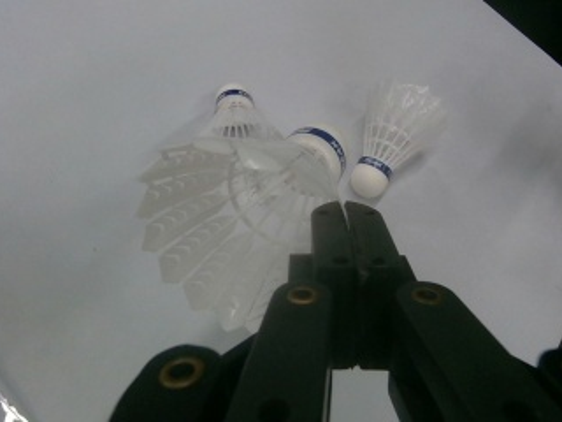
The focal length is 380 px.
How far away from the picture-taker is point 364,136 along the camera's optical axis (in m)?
0.270

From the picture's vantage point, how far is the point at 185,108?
0.264 metres

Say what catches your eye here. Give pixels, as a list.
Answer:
- white shuttlecock (285, 176)

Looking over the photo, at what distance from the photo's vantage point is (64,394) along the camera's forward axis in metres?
0.180

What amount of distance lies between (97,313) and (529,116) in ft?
1.339

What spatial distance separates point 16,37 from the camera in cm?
25.2

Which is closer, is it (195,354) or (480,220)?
(195,354)

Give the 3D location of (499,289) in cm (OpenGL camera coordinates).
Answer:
(16.1, -5.8, -26.9)

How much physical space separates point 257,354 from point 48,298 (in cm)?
17.7

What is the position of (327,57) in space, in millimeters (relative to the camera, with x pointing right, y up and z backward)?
(40, 132, -324)

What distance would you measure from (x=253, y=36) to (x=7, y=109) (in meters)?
0.180

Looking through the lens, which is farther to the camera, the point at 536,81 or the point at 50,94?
the point at 536,81

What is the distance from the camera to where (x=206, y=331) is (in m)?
0.207

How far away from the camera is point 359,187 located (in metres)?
0.261

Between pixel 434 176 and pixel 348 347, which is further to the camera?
pixel 434 176

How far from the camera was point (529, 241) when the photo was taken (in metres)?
0.296

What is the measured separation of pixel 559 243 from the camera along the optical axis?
11.98 inches

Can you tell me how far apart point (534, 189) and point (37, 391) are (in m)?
0.379
